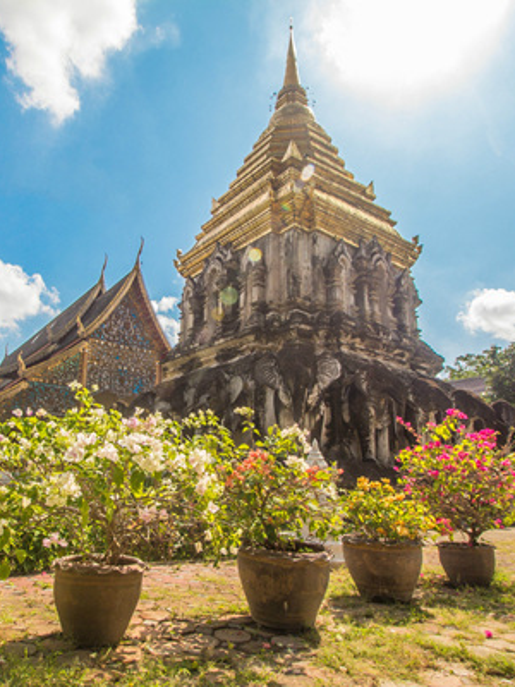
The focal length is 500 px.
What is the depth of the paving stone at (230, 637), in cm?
321.5
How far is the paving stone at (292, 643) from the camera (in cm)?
306.5
